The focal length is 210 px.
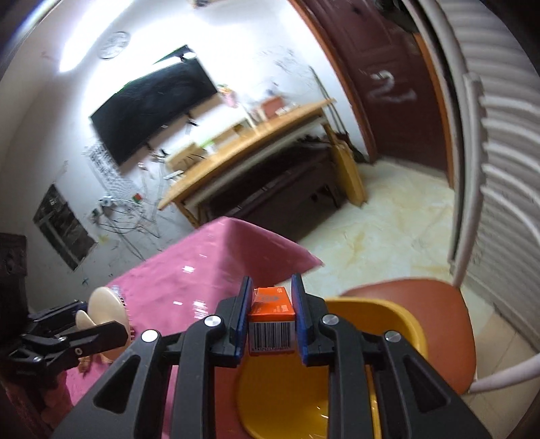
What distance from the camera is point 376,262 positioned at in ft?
3.181

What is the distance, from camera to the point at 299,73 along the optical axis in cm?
144.8

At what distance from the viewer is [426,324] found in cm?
30.4

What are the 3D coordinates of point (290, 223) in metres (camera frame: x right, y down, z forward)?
(0.150, -0.052, 1.583)

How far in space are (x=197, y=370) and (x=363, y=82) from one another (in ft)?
5.847

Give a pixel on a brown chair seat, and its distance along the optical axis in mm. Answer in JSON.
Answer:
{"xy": [438, 304], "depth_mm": 321}

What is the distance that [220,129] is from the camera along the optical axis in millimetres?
1458

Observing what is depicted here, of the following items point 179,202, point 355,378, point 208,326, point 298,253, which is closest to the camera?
point 355,378

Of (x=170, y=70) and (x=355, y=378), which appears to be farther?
(x=170, y=70)

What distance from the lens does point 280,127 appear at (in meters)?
0.962

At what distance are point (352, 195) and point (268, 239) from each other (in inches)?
44.06

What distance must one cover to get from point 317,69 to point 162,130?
141.6 centimetres

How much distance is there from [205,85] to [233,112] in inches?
12.91

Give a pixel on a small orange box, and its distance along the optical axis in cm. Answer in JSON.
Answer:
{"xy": [271, 308], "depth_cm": 10.1}

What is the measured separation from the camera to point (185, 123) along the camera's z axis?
4.438 feet

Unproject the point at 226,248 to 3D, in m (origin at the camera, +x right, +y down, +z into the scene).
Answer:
(-0.069, 0.028, 0.312)

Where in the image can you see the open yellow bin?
[297,398]

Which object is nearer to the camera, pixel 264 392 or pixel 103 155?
pixel 264 392

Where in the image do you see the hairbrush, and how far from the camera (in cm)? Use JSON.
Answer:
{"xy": [104, 304], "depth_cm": 11.3}

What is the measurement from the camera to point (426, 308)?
332 mm

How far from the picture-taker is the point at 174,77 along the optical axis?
111.0 cm
